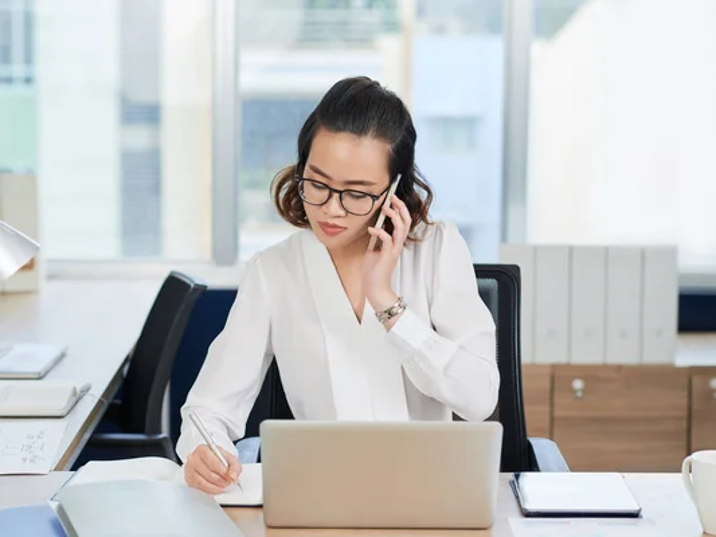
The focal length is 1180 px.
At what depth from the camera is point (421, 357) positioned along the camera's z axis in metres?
1.83

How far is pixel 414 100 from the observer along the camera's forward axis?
4052mm

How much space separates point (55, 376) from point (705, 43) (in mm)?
2561

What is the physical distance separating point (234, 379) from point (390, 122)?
0.49 metres

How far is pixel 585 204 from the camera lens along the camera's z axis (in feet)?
13.3

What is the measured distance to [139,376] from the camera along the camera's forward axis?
2891mm

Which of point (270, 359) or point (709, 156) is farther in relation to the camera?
point (709, 156)

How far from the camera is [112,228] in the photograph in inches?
161

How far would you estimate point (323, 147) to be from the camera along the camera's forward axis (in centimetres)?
190

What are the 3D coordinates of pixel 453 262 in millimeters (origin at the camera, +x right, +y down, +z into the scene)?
(162, -10, 2003)

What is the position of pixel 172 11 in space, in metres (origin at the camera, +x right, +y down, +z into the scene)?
(-0.63, -0.88, 4.01)

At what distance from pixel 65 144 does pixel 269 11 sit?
2.76 ft

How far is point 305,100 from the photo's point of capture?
406cm

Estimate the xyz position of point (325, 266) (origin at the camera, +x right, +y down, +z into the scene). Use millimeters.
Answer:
(-55, -3, 2007)

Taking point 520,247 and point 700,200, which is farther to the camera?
point 700,200

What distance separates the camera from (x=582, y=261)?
3370 millimetres

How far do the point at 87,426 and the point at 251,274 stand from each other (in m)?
0.46

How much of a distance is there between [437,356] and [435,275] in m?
0.22

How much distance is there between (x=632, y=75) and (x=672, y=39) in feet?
0.60

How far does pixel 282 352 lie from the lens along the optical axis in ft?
6.59

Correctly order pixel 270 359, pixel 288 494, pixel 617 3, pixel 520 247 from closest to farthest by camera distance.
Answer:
pixel 288 494 < pixel 270 359 < pixel 520 247 < pixel 617 3

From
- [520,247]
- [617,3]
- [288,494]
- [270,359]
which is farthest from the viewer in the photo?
[617,3]
